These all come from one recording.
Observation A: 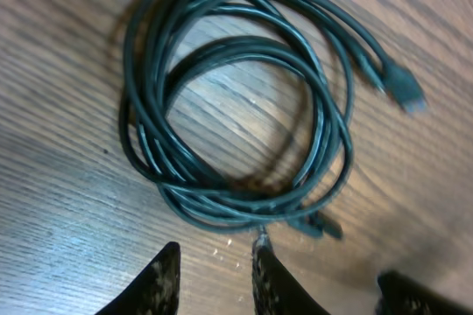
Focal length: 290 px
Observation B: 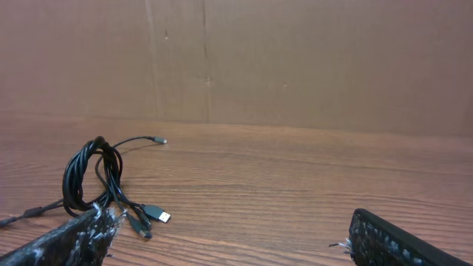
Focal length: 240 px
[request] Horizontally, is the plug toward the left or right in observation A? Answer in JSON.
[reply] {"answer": "right"}
